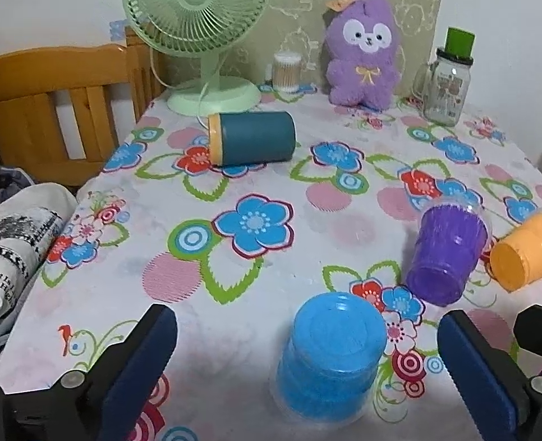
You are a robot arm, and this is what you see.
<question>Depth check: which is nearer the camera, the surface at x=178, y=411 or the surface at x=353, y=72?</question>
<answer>The surface at x=178, y=411</answer>
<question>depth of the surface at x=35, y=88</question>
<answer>633 mm</answer>
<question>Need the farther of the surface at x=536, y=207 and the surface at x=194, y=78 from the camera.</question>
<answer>The surface at x=194, y=78</answer>
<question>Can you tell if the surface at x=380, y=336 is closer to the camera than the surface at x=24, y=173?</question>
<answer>Yes</answer>
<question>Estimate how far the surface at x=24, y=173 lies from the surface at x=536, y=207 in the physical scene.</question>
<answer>1138 mm</answer>
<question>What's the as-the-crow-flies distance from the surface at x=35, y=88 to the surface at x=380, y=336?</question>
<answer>856 mm</answer>
